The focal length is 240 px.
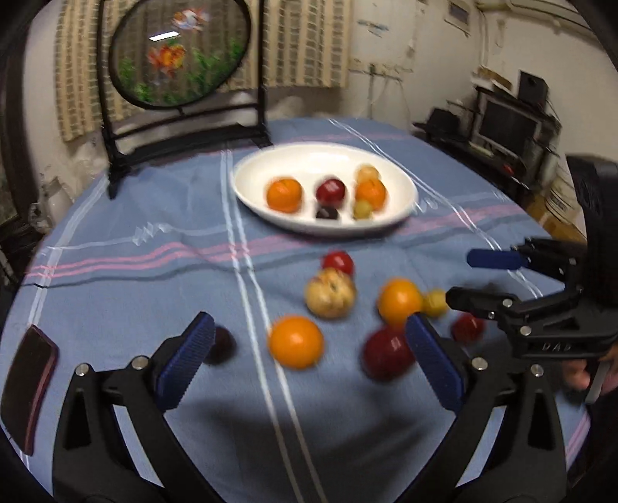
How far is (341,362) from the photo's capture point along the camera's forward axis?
159 millimetres

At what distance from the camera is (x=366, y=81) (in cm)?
101.2

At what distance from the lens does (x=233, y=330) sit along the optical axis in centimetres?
17.4

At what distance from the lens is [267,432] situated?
0.116 m

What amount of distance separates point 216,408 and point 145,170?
1.594ft

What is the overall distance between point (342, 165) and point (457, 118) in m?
1.118

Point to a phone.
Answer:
[29, 387]

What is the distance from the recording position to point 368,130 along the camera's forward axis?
566 millimetres

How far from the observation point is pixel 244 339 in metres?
0.169

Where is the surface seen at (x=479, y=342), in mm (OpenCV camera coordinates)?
(155, 88, 162)

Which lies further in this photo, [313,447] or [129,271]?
[129,271]

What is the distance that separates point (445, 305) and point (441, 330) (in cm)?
2.3

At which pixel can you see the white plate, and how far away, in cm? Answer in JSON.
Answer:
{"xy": [402, 182], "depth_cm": 32.9}

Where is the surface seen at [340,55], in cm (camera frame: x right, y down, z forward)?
(13.7, -84.1, 79.7)

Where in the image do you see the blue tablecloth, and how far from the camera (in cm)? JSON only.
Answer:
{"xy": [135, 279], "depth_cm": 20.1}

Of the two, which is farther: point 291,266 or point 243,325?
point 291,266

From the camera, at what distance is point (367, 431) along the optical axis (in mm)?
117

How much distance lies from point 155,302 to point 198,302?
0.047 metres

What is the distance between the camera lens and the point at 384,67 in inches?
38.48

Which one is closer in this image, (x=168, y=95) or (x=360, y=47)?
(x=168, y=95)
